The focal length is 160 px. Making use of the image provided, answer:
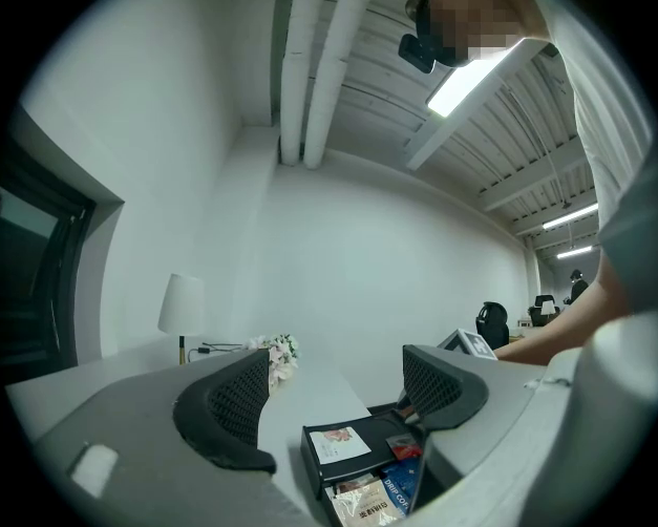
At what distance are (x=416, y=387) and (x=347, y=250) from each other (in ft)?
4.137

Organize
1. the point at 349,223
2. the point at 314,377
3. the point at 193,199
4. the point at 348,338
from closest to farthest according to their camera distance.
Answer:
the point at 314,377, the point at 193,199, the point at 348,338, the point at 349,223

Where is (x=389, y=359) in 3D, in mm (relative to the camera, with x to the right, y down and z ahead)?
(533, 847, 1211)

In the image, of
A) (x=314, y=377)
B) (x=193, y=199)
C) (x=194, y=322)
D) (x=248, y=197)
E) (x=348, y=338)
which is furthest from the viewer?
(x=348, y=338)

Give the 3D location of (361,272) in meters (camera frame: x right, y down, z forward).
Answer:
(0.271, 0.074, 1.296)

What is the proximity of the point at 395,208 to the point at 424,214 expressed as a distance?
399mm

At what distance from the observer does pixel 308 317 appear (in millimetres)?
1154

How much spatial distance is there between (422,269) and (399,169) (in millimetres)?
1085

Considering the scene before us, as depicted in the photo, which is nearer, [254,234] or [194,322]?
[194,322]

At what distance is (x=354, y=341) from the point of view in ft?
3.888

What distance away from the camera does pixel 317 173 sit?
1379 millimetres

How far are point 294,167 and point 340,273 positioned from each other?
1.078 metres

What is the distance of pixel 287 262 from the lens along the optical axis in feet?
3.914

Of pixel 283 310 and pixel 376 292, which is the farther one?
pixel 376 292

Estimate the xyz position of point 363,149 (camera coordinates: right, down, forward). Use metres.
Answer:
(0.352, -1.178, 1.407)

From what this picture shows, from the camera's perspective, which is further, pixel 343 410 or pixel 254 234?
pixel 254 234

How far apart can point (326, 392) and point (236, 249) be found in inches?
36.59

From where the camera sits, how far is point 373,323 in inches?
48.80

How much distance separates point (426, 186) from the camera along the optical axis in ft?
5.193

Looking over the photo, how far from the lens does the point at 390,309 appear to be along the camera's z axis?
129.2 cm

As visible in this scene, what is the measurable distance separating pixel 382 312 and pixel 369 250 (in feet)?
1.790

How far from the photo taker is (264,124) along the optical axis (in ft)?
3.668

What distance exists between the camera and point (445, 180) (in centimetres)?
166.8
